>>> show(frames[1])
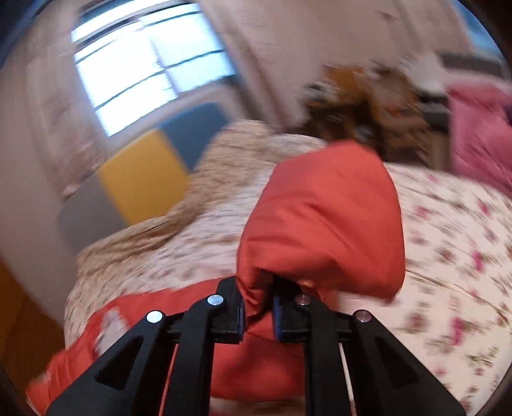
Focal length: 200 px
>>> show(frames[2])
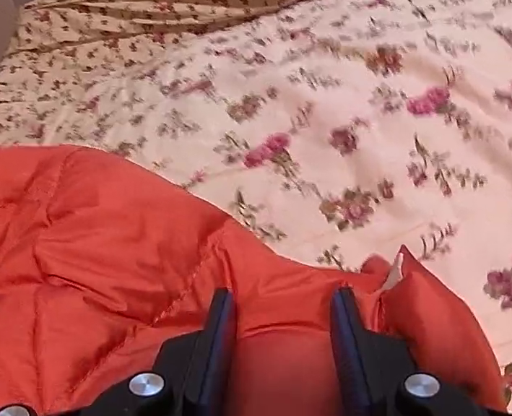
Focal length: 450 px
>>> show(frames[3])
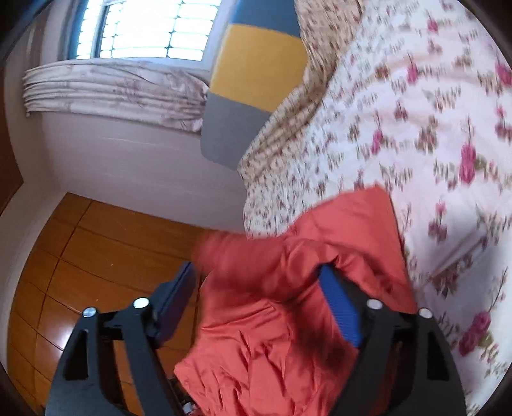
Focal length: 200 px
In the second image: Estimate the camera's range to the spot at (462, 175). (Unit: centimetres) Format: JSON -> {"estimate_cm": 19.8}
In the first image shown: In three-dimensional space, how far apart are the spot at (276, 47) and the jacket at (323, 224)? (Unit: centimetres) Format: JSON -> {"estimate_cm": 193.2}
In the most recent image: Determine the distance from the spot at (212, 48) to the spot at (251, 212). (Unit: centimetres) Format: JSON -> {"estimate_cm": 104.8}
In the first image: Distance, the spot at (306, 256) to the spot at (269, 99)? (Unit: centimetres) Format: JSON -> {"estimate_cm": 137.9}
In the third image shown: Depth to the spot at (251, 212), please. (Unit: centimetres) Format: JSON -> {"estimate_cm": 86.3}
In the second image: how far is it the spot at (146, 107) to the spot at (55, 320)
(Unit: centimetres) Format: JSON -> {"estimate_cm": 27.7}
